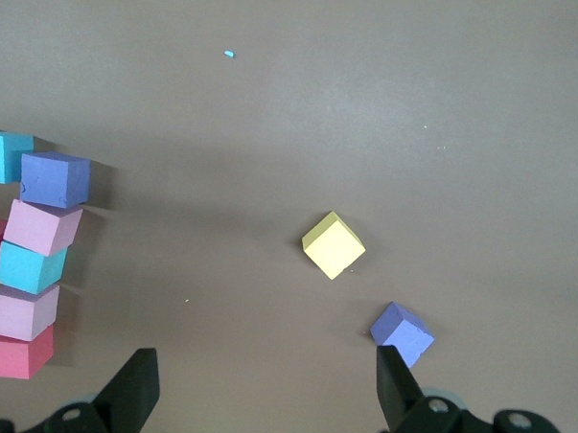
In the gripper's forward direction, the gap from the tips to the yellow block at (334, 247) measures 0.335 m.
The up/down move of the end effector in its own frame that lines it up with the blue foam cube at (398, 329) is 0.143 m down.
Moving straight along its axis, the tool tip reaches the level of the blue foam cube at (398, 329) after 0.349 m.
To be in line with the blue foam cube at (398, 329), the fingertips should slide 0.165 m to the right.
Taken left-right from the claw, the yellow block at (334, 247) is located 0.070 m to the right.
